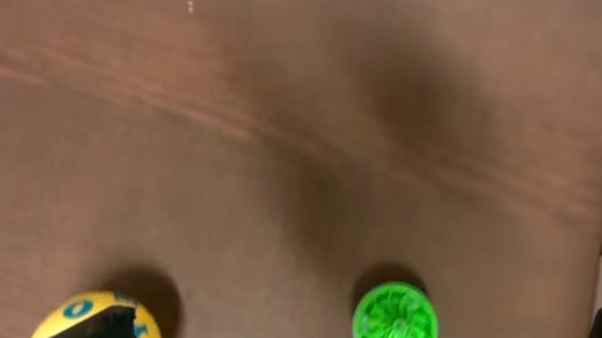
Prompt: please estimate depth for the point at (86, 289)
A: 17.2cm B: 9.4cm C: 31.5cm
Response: C

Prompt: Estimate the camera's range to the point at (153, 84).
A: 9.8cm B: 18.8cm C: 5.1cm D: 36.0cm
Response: D

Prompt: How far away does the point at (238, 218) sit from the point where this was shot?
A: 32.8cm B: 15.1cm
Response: A

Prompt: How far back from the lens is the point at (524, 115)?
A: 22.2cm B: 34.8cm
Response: B

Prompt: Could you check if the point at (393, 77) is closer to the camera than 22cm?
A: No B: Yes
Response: A

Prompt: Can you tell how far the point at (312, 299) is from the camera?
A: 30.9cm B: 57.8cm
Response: A

